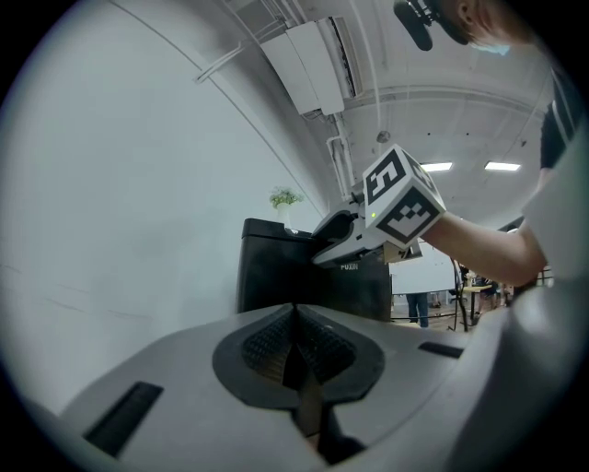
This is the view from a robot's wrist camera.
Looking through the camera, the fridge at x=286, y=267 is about 22 centimetres away.
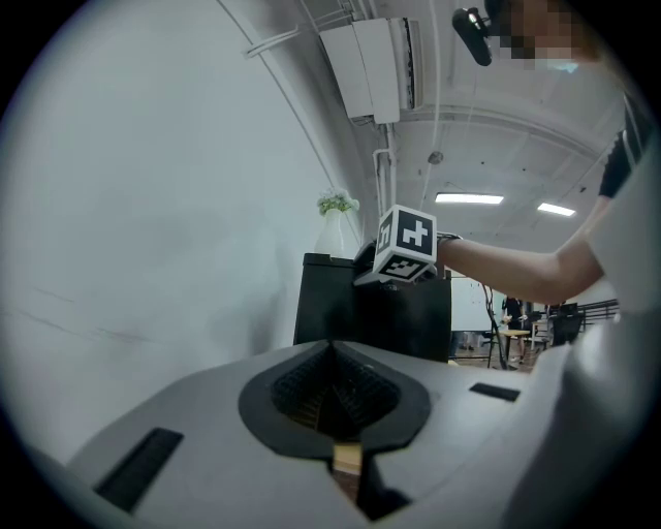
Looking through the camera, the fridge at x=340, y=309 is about 34 centimetres away.
